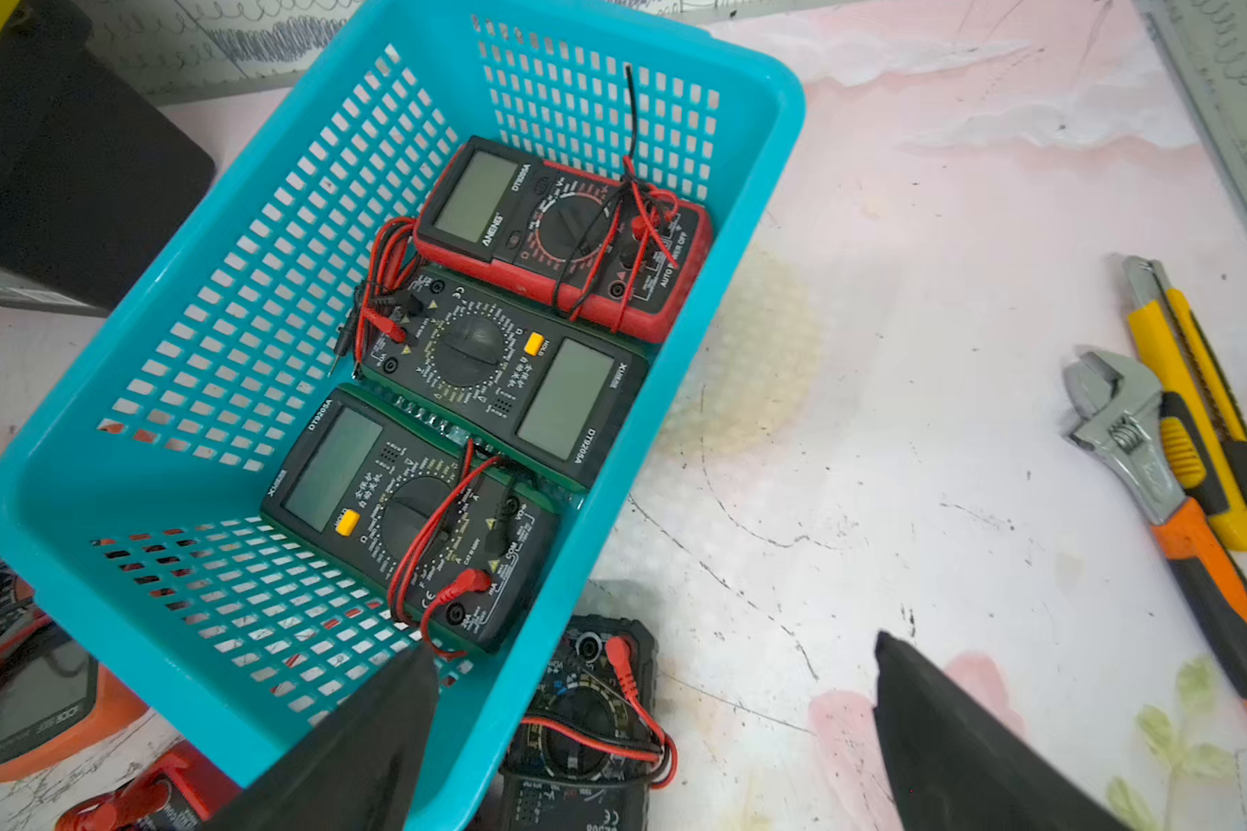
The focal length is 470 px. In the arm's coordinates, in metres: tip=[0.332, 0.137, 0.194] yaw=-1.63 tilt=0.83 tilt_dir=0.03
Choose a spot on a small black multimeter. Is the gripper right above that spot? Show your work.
Small black multimeter: pixel (584, 717)
Where the gripper would land: (678, 622)
Offset right in the image: about -0.043 m
Offset up in the image: about -0.038 m
Image right, in the arm's axes = (cos(yaw), sin(yaw)) = (cos(-1.63), sin(-1.63)) = (-0.059, -0.998)
Image up, in the arm's axes = (-sin(yaw), cos(yaw)) = (0.998, -0.059)
Move = offset right * image right + offset up * image up = -0.043 * (-0.059, -0.998) + (-0.038) * (0.998, -0.059) = (-0.035, 0.045) m
Goal = tip + move = (0.332, 0.137) + (-0.035, 0.045) = (0.297, 0.182) m
Distance to move = sqrt((-0.035)^2 + 0.045^2) = 0.057 m
Lined up (within 0.02 m)? 0.057 >= 0.02, so no
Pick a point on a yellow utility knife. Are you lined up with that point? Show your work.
Yellow utility knife: pixel (1201, 400)
Where the gripper would land: (678, 622)
Offset right in the image: about 0.283 m
Offset up in the image: about 0.108 m
Image right, in the arm's axes = (cos(yaw), sin(yaw)) = (cos(-1.63), sin(-1.63)) = (-0.059, -0.998)
Image up, in the arm's axes = (-sin(yaw), cos(yaw)) = (0.998, -0.059)
Move = offset right * image right + offset up * image up = 0.283 * (-0.059, -0.998) + 0.108 * (0.998, -0.059) = (0.091, -0.289) m
Goal = tip + move = (0.332, 0.137) + (0.091, -0.289) = (0.423, -0.152) m
Distance to move = sqrt(0.091^2 + (-0.289)^2) = 0.303 m
Lined up (within 0.02 m)? 0.303 >= 0.02, so no
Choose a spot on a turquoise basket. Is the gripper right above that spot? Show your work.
Turquoise basket: pixel (274, 285)
Where the gripper would land: (678, 622)
Offset right in the image: about -0.232 m
Offset up in the image: about 0.169 m
Image right, in the arm's axes = (cos(yaw), sin(yaw)) = (cos(-1.63), sin(-1.63)) = (-0.059, -0.998)
Image up, in the arm's axes = (-sin(yaw), cos(yaw)) = (0.998, -0.059)
Move = offset right * image right + offset up * image up = -0.232 * (-0.059, -0.998) + 0.169 * (0.998, -0.059) = (0.182, 0.222) m
Goal = tip + move = (0.332, 0.137) + (0.182, 0.222) = (0.514, 0.359) m
Distance to move = sqrt(0.182^2 + 0.222^2) = 0.287 m
Lined up (within 0.02 m)? 0.287 >= 0.02, so no
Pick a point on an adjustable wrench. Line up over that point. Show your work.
Adjustable wrench: pixel (1142, 442)
Where the gripper would land: (678, 622)
Offset right in the image: about 0.254 m
Offset up in the image: about 0.089 m
Image right, in the arm's axes = (cos(yaw), sin(yaw)) = (cos(-1.63), sin(-1.63)) = (-0.059, -0.998)
Image up, in the arm's axes = (-sin(yaw), cos(yaw)) = (0.998, -0.059)
Move = offset right * image right + offset up * image up = 0.254 * (-0.059, -0.998) + 0.089 * (0.998, -0.059) = (0.074, -0.259) m
Goal = tip + move = (0.332, 0.137) + (0.074, -0.259) = (0.406, -0.122) m
Distance to move = sqrt(0.074^2 + (-0.259)^2) = 0.269 m
Lined up to begin with (within 0.02 m)? 0.269 >= 0.02, so no
